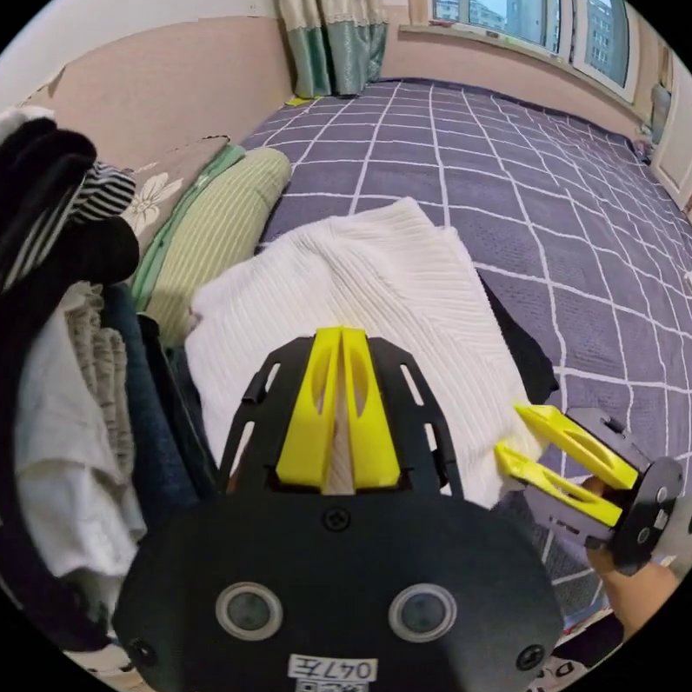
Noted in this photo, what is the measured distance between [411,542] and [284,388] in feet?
0.211

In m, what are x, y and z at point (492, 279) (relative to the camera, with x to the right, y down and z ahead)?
(0.225, -0.098, 0.325)

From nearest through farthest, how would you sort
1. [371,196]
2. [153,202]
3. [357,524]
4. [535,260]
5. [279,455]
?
[357,524] → [279,455] → [153,202] → [535,260] → [371,196]

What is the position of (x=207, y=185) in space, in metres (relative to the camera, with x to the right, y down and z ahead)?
(-0.229, -0.261, 0.307)

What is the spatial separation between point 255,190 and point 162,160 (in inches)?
8.95

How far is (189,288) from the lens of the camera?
10.06 inches

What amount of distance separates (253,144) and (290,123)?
200mm

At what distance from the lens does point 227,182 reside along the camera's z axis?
32.1 cm

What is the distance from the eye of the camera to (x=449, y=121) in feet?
1.940

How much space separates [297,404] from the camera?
8.2cm

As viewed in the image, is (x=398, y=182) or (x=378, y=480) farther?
(x=398, y=182)

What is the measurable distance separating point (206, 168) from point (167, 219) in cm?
12.9

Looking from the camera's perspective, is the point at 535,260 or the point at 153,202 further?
the point at 535,260

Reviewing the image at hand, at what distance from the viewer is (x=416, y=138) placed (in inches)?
20.96

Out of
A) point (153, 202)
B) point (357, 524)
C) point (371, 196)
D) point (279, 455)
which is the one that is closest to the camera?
point (357, 524)

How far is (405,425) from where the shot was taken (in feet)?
0.252

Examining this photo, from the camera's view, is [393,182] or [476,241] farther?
[393,182]

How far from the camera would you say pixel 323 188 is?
45.8 cm

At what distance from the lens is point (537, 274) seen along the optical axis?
32.0 centimetres

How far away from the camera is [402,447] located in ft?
0.232

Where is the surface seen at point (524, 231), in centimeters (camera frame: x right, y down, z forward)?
(34.4, -21.1, 35.9)

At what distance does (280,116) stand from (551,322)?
1.250 m

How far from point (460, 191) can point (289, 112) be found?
0.950 m
